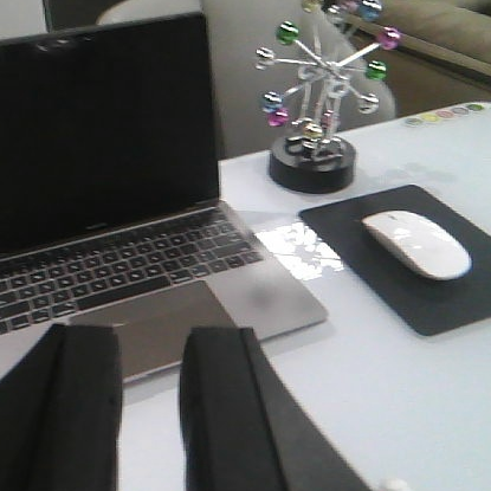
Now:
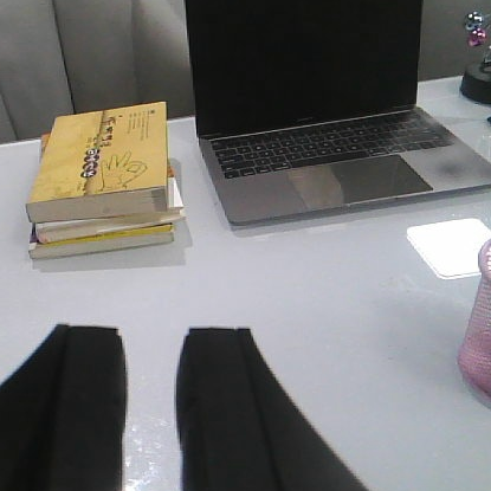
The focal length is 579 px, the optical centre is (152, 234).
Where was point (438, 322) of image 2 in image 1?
out of view
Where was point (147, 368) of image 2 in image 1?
out of view
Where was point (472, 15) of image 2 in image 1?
[269, 96]
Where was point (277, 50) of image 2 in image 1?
[50, 150]
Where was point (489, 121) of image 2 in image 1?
[301, 216]
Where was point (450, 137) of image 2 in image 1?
[260, 249]
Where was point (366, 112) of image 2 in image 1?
[167, 213]
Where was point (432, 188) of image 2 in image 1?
hidden
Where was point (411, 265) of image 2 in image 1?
hidden
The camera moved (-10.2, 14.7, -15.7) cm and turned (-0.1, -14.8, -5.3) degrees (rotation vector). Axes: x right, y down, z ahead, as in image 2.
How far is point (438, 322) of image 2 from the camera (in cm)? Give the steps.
Match in image 1: out of view, so can't triangulate
Depth ≈ 48.1 cm
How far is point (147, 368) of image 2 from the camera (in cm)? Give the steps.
Match in image 1: out of view, so can't triangulate
Depth ≈ 47.3 cm
